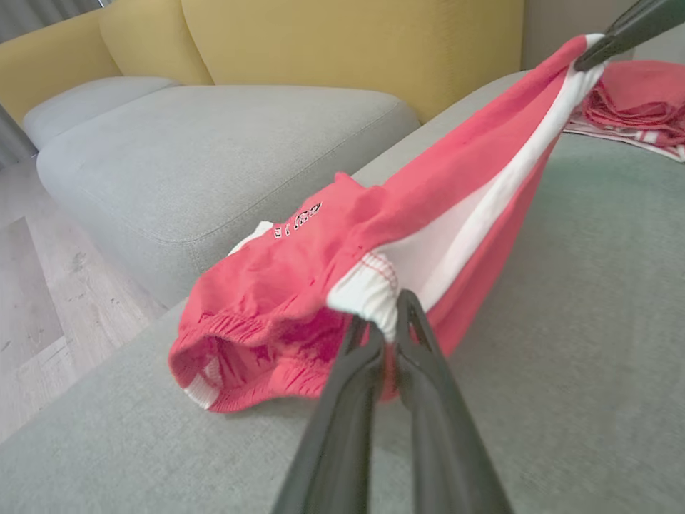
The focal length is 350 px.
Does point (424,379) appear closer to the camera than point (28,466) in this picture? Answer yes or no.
yes
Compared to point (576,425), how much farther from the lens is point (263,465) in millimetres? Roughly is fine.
33 mm farther.
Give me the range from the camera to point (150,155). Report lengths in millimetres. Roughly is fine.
Maybe 718 mm.
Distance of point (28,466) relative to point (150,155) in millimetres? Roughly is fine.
Around 597 mm.
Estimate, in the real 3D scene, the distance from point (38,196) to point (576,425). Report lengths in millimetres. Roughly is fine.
Around 2531 mm.
